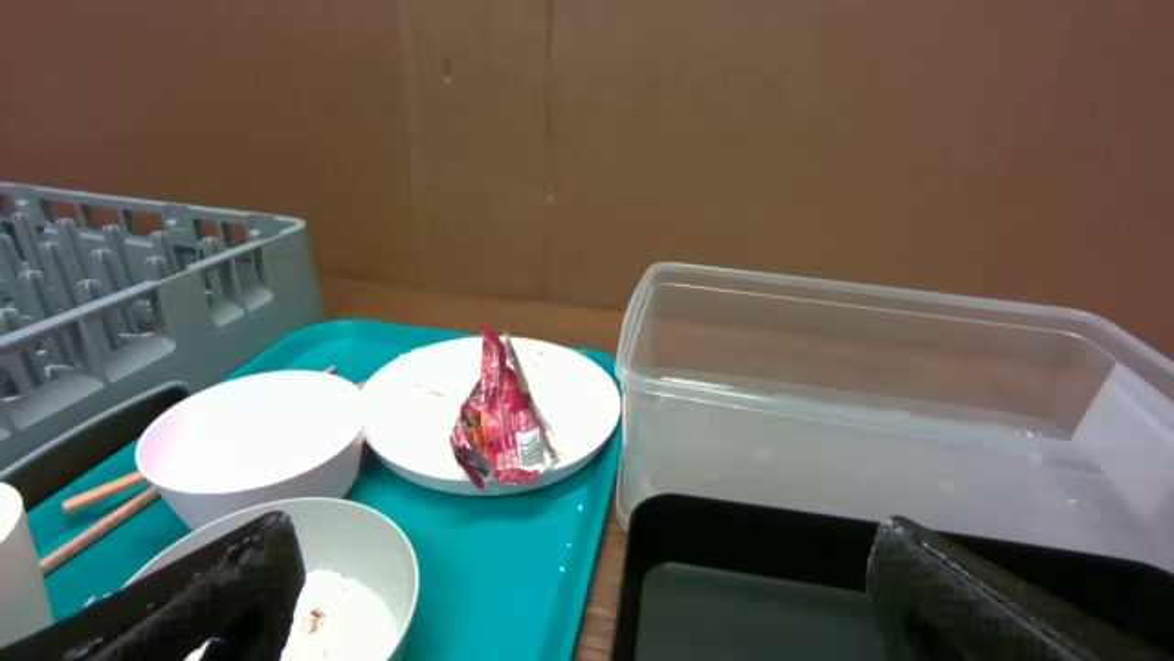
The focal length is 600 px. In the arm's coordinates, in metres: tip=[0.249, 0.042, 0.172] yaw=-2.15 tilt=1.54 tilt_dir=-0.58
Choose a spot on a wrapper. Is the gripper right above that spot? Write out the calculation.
Wrapper: pixel (492, 414)
Going straight down, the gripper lands: below the image
Offset right in the image ≈ -0.053 m
Offset up in the image ≈ 0.251 m
Image right, in the arm's axes = (cos(yaw), sin(yaw)) = (cos(-2.15), sin(-2.15)) = (-0.547, -0.837)
Image up, in the arm's axes = (-sin(yaw), cos(yaw)) = (0.837, -0.547)
Move = offset right × image right + offset up × image up = -0.053 × (-0.547, -0.837) + 0.251 × (0.837, -0.547) = (0.239, -0.093) m
New position = tip + move = (0.249, 0.042) + (0.239, -0.093) = (0.488, -0.051) m
Length of the move = √(0.239² + (-0.093)²) = 0.256 m
Lined up (within 0.02 m)? 0.256 ≥ 0.02, so no
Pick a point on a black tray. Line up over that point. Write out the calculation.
Black tray: pixel (771, 588)
Going straight down, the gripper lands: below the image
Offset right in the image ≈ 0.106 m
Offset up in the image ≈ 0.149 m
Image right, in the arm's axes = (cos(yaw), sin(yaw)) = (cos(-2.15), sin(-2.15)) = (-0.547, -0.837)
Image up, in the arm's axes = (-sin(yaw), cos(yaw)) = (0.837, -0.547)
Move = offset right × image right + offset up × image up = 0.106 × (-0.547, -0.837) + 0.149 × (0.837, -0.547) = (0.067, -0.170) m
New position = tip + move = (0.249, 0.042) + (0.067, -0.170) = (0.316, -0.128) m
Length of the move = √(0.067² + (-0.170)²) = 0.183 m
Lined up already (within 0.02 m)? 0.183 ≥ 0.02, so no
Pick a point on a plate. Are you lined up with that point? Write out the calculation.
Plate: pixel (578, 414)
Going straight down, the gripper lands: below the image
Offset right in the image ≈ 0.003 m
Offset up in the image ≈ 0.293 m
Image right, in the arm's axes = (cos(yaw), sin(yaw)) = (cos(-2.15), sin(-2.15)) = (-0.547, -0.837)
Image up, in the arm's axes = (-sin(yaw), cos(yaw)) = (0.837, -0.547)
Move = offset right × image right + offset up × image up = 0.003 × (-0.547, -0.837) + 0.293 × (0.837, -0.547) = (0.244, -0.163) m
New position = tip + move = (0.249, 0.042) + (0.244, -0.163) = (0.493, -0.121) m
Length of the move = √(0.244² + (-0.163)²) = 0.293 m
Lined up (within 0.02 m)? 0.293 ≥ 0.02, so no
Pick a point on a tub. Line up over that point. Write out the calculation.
Tub: pixel (863, 386)
Going straight down, the gripper lands: below the image
Offset right in the image ≈ 0.228 m
Offset up in the image ≈ 0.336 m
Image right, in the arm's axes = (cos(yaw), sin(yaw)) = (cos(-2.15), sin(-2.15)) = (-0.547, -0.837)
Image up, in the arm's axes = (-sin(yaw), cos(yaw)) = (0.837, -0.547)
Move = offset right × image right + offset up × image up = 0.228 × (-0.547, -0.837) + 0.336 × (0.837, -0.547) = (0.157, -0.375) m
New position = tip + move = (0.249, 0.042) + (0.157, -0.375) = (0.406, -0.333) m
Length of the move = √(0.157² + (-0.375)²) = 0.407 m
Lined up already (within 0.02 m)? 0.407 ≥ 0.02, so no
